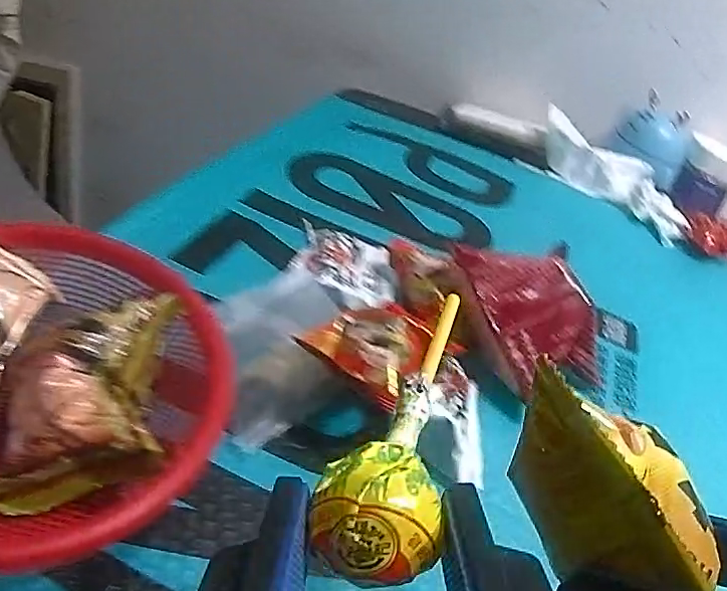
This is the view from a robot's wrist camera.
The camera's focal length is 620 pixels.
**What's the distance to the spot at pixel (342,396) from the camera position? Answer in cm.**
30.3 cm

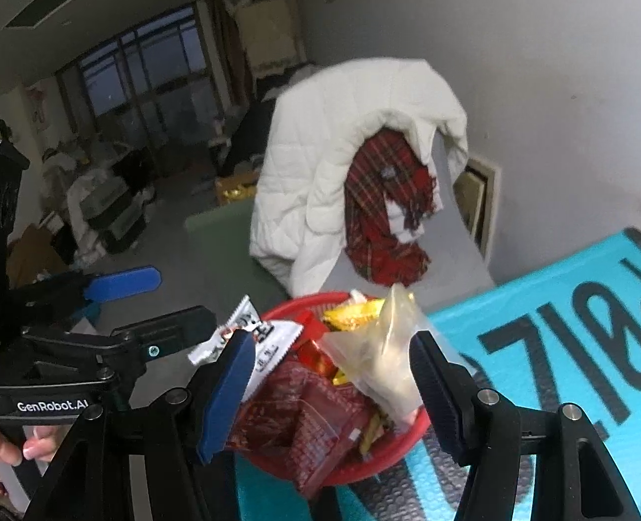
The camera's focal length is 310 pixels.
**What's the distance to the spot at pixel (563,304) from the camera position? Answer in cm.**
27.0 cm

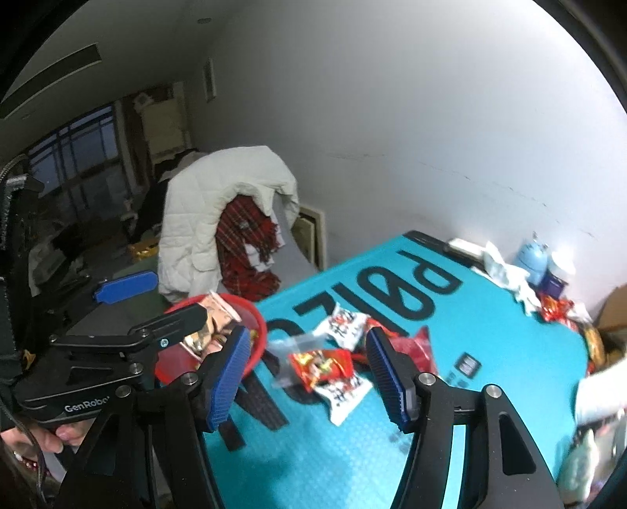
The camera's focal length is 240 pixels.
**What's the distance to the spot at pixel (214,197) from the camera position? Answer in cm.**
75.2 cm

